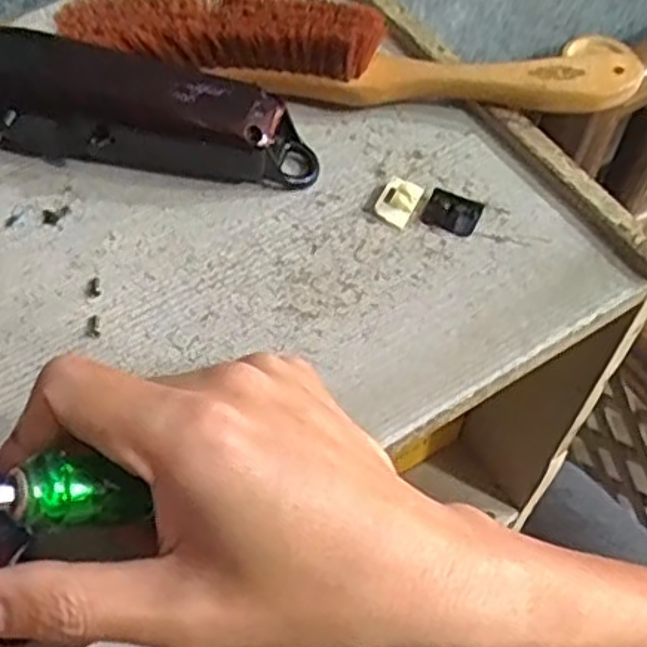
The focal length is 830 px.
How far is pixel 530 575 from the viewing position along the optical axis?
0.269 metres

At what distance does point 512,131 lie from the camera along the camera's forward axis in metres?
0.377

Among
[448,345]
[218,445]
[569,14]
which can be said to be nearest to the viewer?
[218,445]

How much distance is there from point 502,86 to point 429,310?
0.374ft

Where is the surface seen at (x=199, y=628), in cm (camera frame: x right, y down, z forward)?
(-3.5, 8.6, 23.4)

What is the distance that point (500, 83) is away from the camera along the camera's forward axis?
1.224 ft

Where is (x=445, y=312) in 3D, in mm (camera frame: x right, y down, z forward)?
(49, -5, 337)

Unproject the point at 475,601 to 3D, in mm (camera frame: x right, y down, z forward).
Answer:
(46, 84, 253)

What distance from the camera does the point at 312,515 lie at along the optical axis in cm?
23.6

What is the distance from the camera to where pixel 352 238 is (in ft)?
1.167

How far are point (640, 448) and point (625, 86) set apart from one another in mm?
718

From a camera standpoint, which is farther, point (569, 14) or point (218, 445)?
point (569, 14)

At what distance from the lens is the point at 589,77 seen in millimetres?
371

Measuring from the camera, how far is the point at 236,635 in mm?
234

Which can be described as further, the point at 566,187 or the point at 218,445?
the point at 566,187

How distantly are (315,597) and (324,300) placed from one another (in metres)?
0.136

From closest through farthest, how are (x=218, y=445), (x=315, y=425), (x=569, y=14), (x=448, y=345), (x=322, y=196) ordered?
(x=218, y=445) < (x=315, y=425) < (x=448, y=345) < (x=322, y=196) < (x=569, y=14)

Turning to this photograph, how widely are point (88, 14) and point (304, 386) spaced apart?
0.728 feet

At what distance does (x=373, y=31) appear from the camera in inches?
14.37

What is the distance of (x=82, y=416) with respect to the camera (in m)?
0.236

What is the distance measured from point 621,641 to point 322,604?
108 mm

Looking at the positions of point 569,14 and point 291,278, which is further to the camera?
point 569,14

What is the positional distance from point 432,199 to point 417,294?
0.048 m
